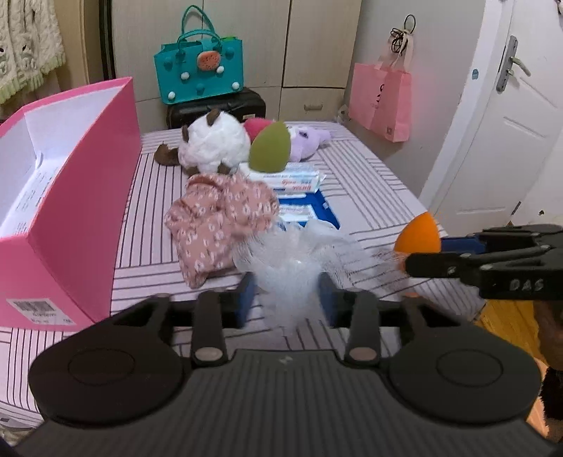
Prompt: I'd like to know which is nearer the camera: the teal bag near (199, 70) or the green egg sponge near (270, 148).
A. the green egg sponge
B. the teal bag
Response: A

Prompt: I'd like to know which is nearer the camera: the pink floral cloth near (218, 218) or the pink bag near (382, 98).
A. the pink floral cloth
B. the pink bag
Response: A

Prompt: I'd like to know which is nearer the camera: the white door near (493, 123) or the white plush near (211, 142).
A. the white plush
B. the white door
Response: A

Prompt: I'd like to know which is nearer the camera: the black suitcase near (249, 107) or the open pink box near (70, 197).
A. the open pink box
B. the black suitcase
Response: A

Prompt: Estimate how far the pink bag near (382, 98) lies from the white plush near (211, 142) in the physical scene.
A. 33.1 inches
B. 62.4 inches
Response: A

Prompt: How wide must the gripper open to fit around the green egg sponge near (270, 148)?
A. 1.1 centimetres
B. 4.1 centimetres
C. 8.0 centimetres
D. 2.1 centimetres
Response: B

